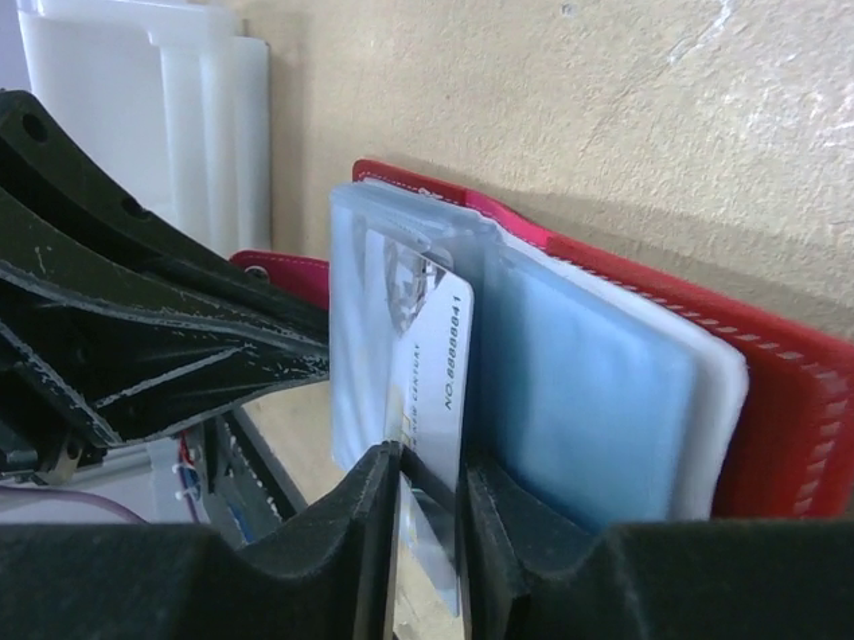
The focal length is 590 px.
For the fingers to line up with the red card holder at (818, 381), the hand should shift 0.053 metres to the right.
